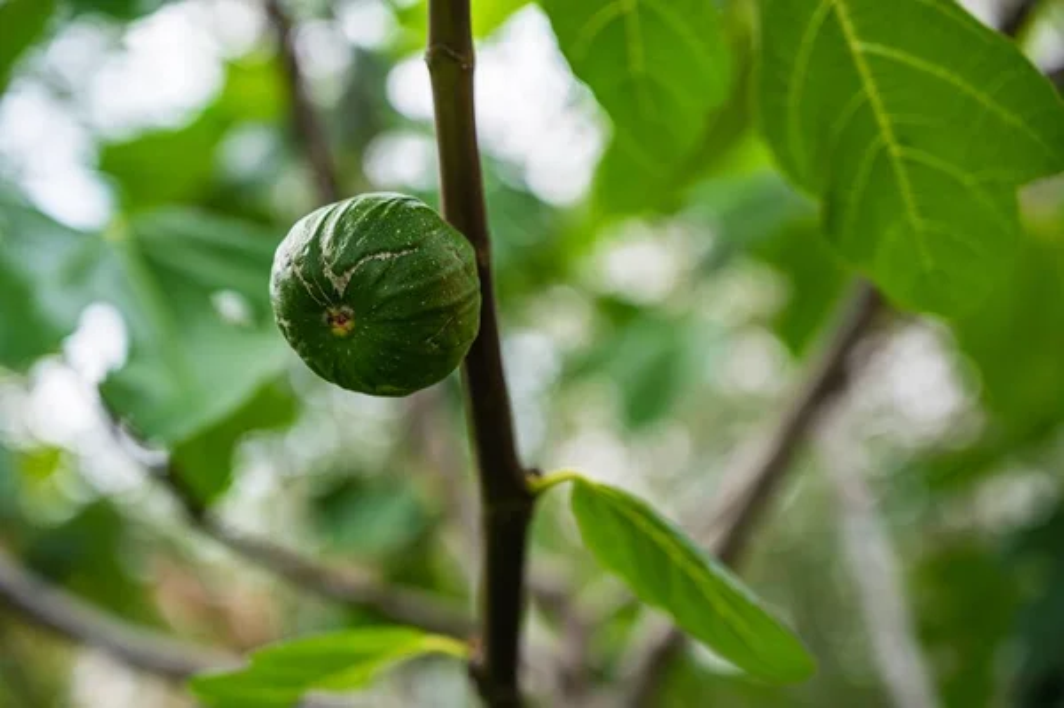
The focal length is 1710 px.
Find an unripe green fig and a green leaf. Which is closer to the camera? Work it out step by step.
Unripe green fig: pixel (376, 293), depth ~ 28.5 cm
Green leaf: pixel (685, 582), depth ~ 34.1 cm
Compare the depths: 28.5 < 34.1
Closer: unripe green fig
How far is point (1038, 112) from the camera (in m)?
0.34
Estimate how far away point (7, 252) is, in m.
0.49
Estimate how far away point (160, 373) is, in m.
0.46
